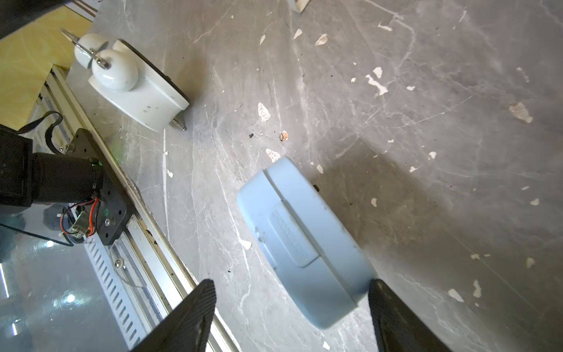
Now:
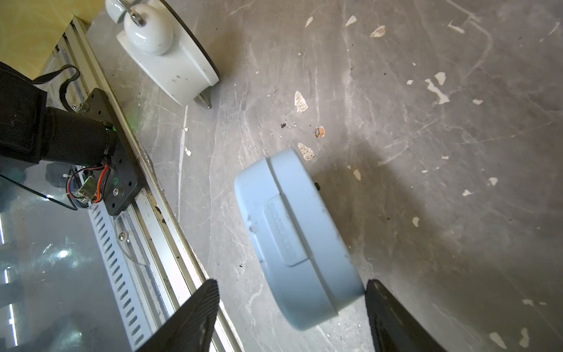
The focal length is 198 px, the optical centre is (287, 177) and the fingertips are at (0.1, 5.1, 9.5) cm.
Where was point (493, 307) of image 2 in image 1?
[447, 267]
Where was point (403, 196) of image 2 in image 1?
[361, 182]
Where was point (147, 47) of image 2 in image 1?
[116, 86]
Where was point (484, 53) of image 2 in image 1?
[410, 45]
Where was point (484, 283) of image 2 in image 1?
[437, 246]
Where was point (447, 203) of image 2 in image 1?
[397, 181]
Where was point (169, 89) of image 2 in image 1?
[143, 120]
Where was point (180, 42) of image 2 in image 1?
[146, 77]
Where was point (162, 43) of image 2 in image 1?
[128, 80]
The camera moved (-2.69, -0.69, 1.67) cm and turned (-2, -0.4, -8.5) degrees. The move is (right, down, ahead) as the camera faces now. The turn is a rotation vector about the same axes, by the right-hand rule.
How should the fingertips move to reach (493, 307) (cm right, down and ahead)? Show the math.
In image 1: (447, 267)
Lens distortion: small
Corrected for the turn = (447, 267) rotated by (2, 0.4, 8.5) degrees = (432, 282)
Parallax in x = 432 − 493 = -61 px
Pixels from centre = 432 − 287 = 145 px
Depth = (focal length × move right − pixels from centre × move ahead) / parallax = (198 × (-2.69) − 145 × 1.67) / (-61) = (-532.62 − 242.15) / (-61) = -774.77 / (-61) = 12.7 cm
Right of the camera ≈ 13.2 cm
Down from the camera ≈ 7.8 cm
From the fingertips = (right, down, depth) − fingertips = (13.2, 7.8, 12.7) − (0.1, 5.1, 9.5) = (13.1, 2.7, 3.2) cm
If I closed now, would that point be between the fingertips? no
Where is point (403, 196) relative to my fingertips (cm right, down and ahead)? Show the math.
In image 1: (361, 182)
Lens distortion: small
Corrected for the turn = (361, 182) rotated by (2, 0.4, 8.5) degrees = (361, 186)
Parallax in x = 361 − 403 = -42 px
Pixels from centre = 361 − 287 = 74 px
Depth = (focal length × move right − pixels from centre × move ahead) / parallax = (198 × (-2.69) − 74 × 1.67) / (-42) = (-532.62 − 123.58) / (-42) = -656.2 / (-42) = 15.6 cm
Right of the camera = (x − centre x) × depth / focal length = (403 − 287) × 15.6 / 198 = 9.1 cm
Down from the camera = (y − centre y) × depth / focal length = (196 − 177) × 15.6 / 198 = 1.5 cm
From the fingertips = (right, down, depth) − fingertips = (9.1, 1.5, 15.6) − (0.1, 5.1, 9.5) = (9.0, -3.6, 6.1) cm
If I closed now, would that point be between the fingertips? no
